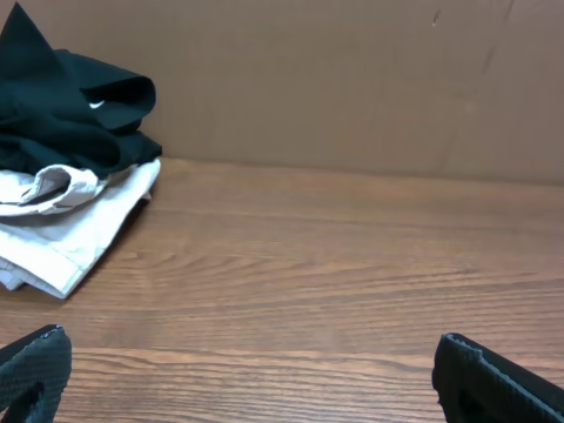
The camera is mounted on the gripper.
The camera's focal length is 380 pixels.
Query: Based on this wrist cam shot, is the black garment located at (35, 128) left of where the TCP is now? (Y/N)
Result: Y
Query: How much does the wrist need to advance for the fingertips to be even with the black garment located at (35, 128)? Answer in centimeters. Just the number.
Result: 26.5
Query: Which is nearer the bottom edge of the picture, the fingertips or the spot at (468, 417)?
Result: the spot at (468, 417)
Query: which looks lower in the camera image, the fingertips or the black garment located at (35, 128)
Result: the fingertips
